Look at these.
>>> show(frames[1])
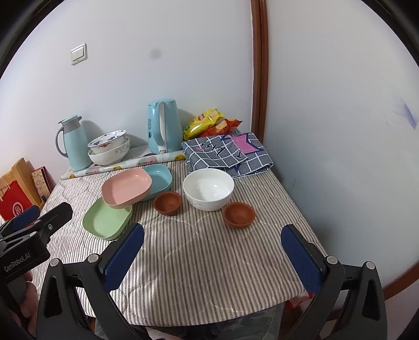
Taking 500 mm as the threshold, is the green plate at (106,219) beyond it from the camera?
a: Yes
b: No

b

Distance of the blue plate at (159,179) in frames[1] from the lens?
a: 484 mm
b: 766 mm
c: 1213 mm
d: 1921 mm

a

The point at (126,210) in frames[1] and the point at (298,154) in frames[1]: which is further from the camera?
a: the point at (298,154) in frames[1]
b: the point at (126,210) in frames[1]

a

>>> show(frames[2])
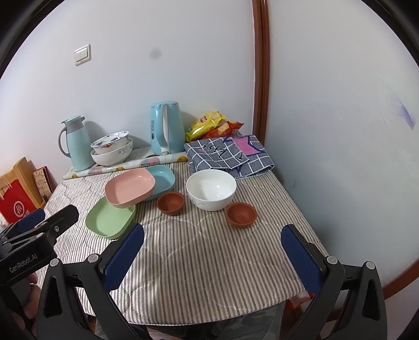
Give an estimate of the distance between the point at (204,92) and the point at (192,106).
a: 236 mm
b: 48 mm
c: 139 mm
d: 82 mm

d

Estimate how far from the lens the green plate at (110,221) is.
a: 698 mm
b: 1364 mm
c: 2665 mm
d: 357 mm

d

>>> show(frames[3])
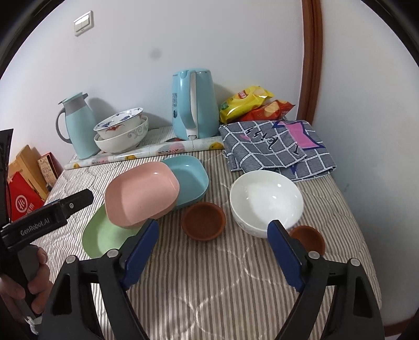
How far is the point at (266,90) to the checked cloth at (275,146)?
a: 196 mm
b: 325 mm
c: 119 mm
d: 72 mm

a

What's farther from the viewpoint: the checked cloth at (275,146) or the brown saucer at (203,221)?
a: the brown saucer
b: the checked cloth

b

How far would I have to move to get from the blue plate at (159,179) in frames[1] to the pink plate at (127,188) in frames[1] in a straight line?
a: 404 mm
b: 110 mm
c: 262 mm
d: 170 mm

b

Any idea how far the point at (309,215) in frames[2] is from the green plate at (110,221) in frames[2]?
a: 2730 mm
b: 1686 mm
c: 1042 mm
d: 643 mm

d

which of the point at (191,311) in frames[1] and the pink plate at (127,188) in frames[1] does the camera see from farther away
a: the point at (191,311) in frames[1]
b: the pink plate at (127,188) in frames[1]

b

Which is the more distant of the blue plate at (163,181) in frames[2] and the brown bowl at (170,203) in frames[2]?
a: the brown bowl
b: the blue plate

b

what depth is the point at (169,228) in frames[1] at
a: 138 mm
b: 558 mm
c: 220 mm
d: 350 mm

d

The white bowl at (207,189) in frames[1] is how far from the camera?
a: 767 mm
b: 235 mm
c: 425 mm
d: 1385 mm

c

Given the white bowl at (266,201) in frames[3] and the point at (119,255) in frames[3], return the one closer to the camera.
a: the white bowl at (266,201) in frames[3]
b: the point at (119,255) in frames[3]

b

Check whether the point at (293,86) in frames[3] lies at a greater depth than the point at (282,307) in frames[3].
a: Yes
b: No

a

